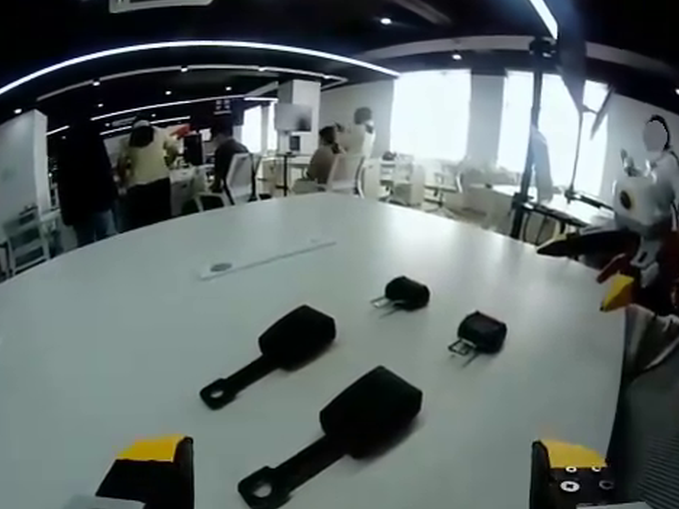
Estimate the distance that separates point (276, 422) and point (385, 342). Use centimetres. approx 15.0 centimetres
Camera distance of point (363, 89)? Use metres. Close to 4.380 metres.
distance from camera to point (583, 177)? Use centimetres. I'd say 222.0 centimetres.
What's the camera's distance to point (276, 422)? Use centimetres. Roughly 21.5 centimetres from the viewpoint.
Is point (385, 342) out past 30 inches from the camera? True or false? false
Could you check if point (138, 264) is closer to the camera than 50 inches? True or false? true
